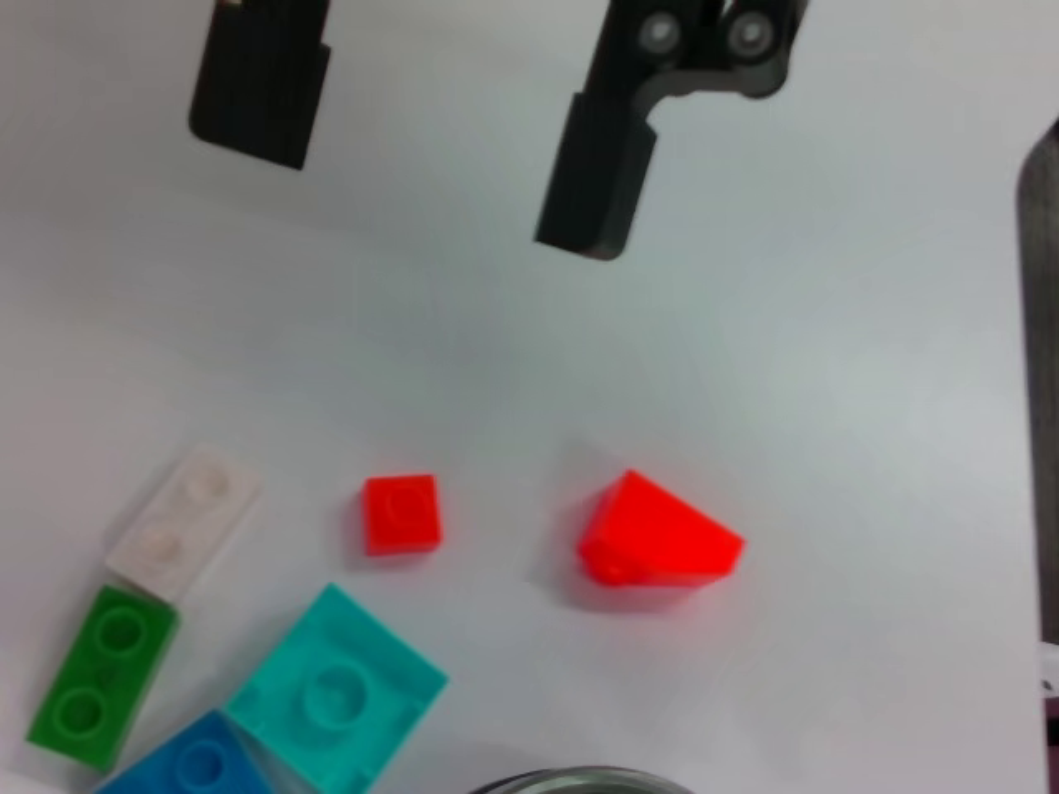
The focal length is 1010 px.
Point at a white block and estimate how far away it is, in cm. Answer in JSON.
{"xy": [184, 521], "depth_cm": 21.2}
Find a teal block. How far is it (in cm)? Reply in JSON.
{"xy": [335, 703], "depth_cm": 20.5}
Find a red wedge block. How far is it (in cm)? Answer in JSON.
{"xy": [661, 536], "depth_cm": 22.9}
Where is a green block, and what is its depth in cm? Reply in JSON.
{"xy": [105, 685], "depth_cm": 19.7}
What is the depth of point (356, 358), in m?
0.238
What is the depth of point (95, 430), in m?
0.217
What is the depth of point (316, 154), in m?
0.256
